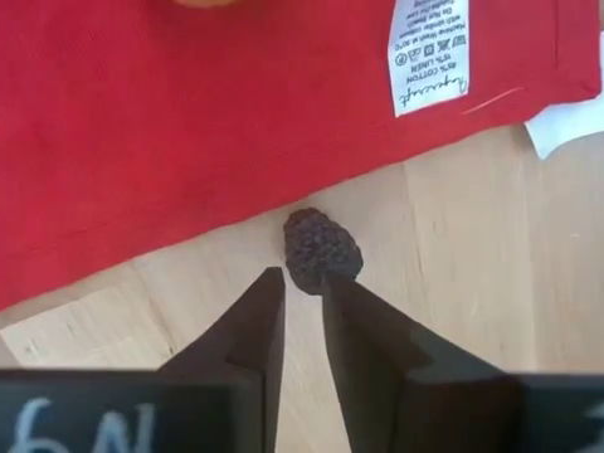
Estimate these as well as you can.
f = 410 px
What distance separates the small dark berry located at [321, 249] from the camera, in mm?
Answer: Around 124 mm.
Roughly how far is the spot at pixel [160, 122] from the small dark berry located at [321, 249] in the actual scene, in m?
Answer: roughly 0.059 m
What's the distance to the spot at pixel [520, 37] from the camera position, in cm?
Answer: The camera is 13.2 cm from the spot at pixel [520, 37].
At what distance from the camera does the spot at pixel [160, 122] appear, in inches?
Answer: Its depth is about 4.4 in.
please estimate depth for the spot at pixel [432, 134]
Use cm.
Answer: It's roughly 13.6 cm from the lens.
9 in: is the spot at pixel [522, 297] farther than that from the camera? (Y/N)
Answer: N.
